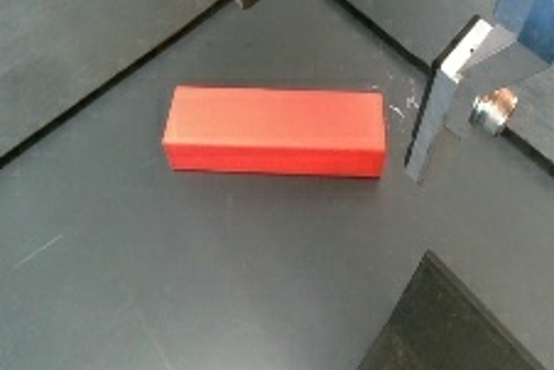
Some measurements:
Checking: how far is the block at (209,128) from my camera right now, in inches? It's about 10.4 inches away.
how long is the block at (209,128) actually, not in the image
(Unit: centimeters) around 14.9 centimeters
